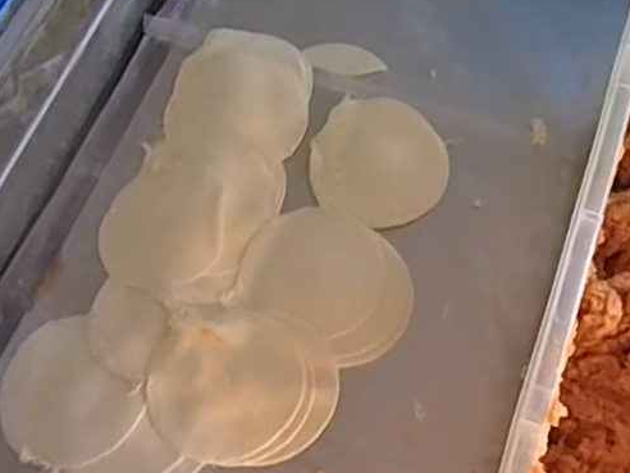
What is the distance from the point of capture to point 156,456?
43.5cm

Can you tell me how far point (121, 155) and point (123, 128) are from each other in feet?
0.075

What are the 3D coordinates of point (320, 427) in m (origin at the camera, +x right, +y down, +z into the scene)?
(0.004, 0.110, 0.441)

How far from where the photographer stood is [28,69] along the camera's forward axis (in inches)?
19.97

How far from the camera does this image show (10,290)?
0.496 m

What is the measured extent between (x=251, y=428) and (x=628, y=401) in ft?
0.674

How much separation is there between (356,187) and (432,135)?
0.220ft

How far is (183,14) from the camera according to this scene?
22.61 inches

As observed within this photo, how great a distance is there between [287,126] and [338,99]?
42 millimetres

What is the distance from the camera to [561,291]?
33.5 centimetres

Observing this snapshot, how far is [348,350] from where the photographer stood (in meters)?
0.453

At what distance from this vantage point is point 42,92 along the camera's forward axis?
49.8 centimetres

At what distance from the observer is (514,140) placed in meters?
0.506

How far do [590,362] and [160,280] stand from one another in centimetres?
25.4

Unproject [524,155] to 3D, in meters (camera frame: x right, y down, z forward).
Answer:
(0.142, -0.055, 0.500)

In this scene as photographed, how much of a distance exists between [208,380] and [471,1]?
13.23 inches

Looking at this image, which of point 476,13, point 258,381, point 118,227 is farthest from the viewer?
point 476,13

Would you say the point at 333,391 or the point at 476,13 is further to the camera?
the point at 476,13

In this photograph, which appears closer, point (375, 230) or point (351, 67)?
point (375, 230)

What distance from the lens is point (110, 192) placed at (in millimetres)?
516

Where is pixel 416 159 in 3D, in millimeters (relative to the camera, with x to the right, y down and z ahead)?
(68, -51, 501)

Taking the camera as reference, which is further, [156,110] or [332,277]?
[156,110]

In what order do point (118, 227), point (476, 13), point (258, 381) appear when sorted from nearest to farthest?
point (258, 381) → point (118, 227) → point (476, 13)
